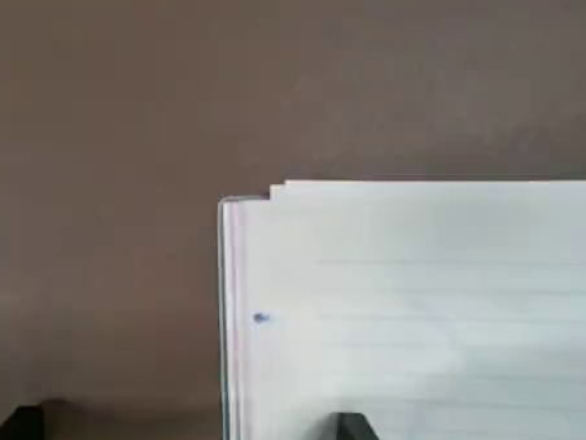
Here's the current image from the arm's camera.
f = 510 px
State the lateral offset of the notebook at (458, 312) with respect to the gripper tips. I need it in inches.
3.0 inches right
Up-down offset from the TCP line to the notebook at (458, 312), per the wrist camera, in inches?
1.4 inches up
